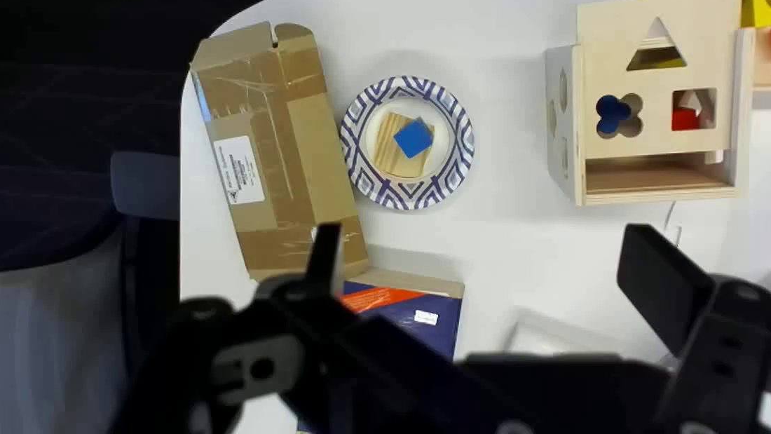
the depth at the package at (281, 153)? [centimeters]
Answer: About 55.0 cm
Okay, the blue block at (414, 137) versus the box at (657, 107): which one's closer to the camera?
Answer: The box
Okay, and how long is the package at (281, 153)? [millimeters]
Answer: About 262 mm
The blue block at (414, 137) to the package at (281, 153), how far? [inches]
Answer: About 5.7 in
